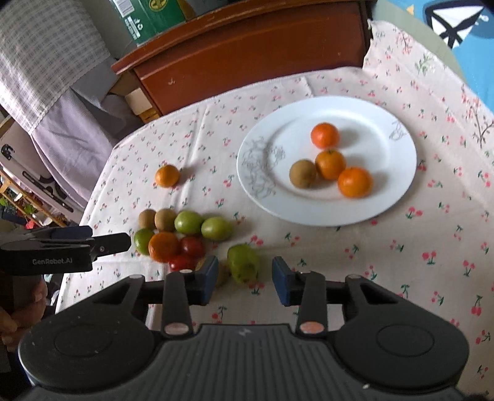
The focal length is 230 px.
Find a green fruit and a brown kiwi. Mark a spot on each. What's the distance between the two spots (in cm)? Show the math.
Green fruit: pixel (215, 229), depth ≈ 21.7 cm
Brown kiwi: pixel (302, 171), depth ≈ 20.9 cm
Difference in the image plane ≈ 9.8 cm
Depth difference = 21.7 − 20.9 = 0.8 cm
Total distance = √(difference in the image plane² + depth difference²) = √(9.8² + 0.8²) = 9.8 cm
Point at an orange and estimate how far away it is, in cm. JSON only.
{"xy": [330, 162], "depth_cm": 20.3}
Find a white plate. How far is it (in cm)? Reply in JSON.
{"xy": [376, 142], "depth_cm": 22.3}
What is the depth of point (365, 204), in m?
0.184
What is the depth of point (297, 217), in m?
0.198
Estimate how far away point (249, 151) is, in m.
0.272
